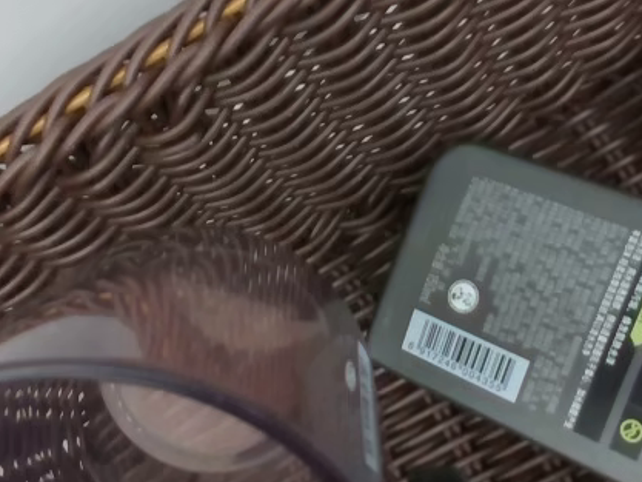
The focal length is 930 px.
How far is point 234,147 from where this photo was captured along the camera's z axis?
0.781 ft

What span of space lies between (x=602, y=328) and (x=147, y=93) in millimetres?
116

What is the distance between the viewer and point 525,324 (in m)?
0.22

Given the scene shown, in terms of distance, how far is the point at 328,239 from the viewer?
0.918 feet

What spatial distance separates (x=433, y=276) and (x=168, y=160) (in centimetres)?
7.1

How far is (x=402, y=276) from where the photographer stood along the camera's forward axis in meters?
0.24

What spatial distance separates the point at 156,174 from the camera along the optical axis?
235mm

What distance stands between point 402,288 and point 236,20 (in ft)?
0.25

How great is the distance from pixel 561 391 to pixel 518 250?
0.115 feet

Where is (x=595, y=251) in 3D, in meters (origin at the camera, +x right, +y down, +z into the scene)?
(0.063, 0.002, 0.212)

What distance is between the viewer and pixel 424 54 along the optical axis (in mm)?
240

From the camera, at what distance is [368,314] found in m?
0.28

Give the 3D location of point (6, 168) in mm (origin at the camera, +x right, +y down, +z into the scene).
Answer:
(-71, -16, 217)

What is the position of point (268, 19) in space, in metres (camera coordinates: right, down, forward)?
(-0.011, -0.048, 0.208)

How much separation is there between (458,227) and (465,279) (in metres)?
0.01

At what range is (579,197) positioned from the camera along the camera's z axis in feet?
0.70

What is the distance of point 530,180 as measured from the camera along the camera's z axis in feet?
0.72

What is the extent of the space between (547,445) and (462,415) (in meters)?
0.05
